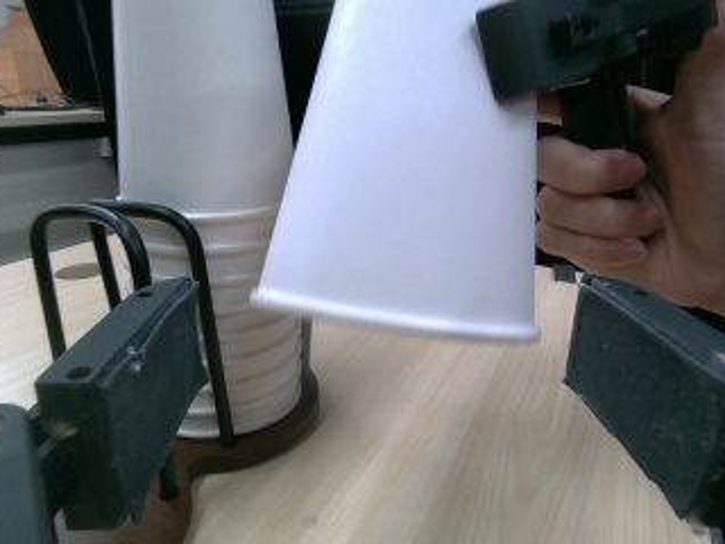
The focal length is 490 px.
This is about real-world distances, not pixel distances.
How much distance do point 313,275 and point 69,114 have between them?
1571 millimetres

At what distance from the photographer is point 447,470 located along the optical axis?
240mm

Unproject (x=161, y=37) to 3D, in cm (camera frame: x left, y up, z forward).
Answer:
(7.6, 8.8, 18.0)

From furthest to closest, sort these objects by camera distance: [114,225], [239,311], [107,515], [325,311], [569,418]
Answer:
[569,418] → [239,311] → [114,225] → [325,311] → [107,515]

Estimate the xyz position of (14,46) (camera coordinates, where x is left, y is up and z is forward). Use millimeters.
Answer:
(1793, 1163, 2409)

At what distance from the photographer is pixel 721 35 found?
168 millimetres

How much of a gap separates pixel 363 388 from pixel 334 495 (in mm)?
87

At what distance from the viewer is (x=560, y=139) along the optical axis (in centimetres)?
20.1

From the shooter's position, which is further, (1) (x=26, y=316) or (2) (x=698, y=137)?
(1) (x=26, y=316)

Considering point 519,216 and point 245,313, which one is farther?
point 245,313

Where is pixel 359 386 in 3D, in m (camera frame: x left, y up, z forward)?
(0.003, -0.071, 0.304)

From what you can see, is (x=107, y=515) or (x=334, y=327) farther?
(x=334, y=327)

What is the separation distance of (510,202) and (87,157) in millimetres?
1741

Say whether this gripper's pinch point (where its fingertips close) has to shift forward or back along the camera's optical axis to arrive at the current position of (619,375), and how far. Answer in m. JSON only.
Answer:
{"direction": "back", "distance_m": 0.027}

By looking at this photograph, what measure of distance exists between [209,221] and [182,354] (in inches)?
4.66

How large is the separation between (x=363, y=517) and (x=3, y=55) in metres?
3.088

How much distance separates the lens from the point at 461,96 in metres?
0.134

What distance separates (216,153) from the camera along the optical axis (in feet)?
0.635

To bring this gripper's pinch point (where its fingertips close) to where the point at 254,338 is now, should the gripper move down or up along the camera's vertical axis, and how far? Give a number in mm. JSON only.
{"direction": "down", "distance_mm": 25}

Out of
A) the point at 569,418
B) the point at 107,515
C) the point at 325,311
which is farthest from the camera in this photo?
the point at 569,418

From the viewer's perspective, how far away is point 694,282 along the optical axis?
8.24 inches

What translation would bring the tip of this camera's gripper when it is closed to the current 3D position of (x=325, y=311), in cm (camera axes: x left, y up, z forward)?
(1.5, -0.4, 2.2)

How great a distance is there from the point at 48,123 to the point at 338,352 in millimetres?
1378

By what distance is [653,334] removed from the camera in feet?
0.256

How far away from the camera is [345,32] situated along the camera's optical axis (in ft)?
0.462

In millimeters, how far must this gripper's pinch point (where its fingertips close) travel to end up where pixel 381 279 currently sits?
20

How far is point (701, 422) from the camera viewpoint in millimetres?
69
